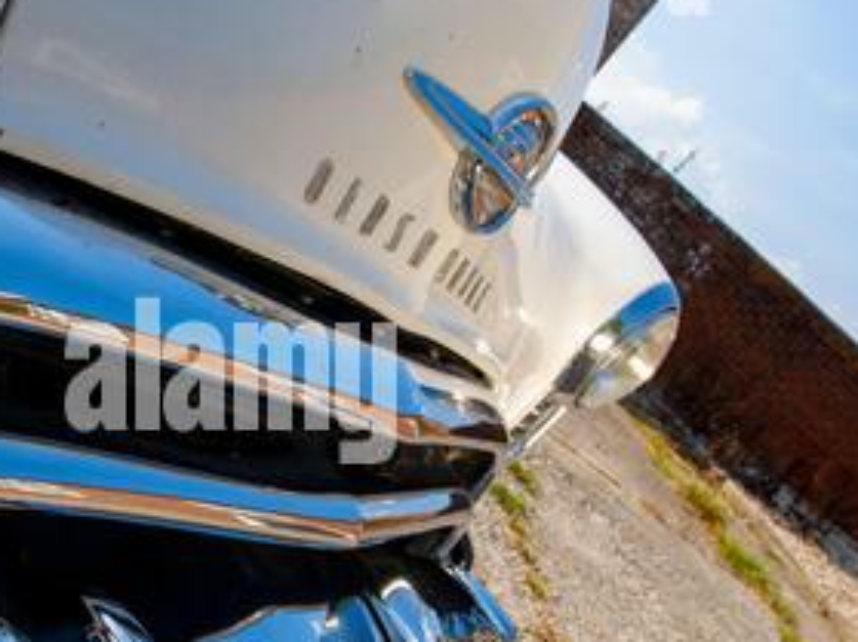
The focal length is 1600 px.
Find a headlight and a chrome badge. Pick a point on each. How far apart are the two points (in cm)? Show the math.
Headlight: at (625, 351), depth ~ 210.9 cm
Chrome badge: at (490, 152), depth ~ 162.3 cm
Offset across the image ~ 31.6 cm
Depth offset = 210.9 - 162.3 = 48.6 cm
Distance = sqrt(offset across the image**2 + depth offset**2) = sqrt(31.6**2 + 48.6**2) = 58.0 cm
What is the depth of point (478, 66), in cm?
157.7
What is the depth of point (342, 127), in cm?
148.0
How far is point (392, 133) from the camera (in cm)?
151.9
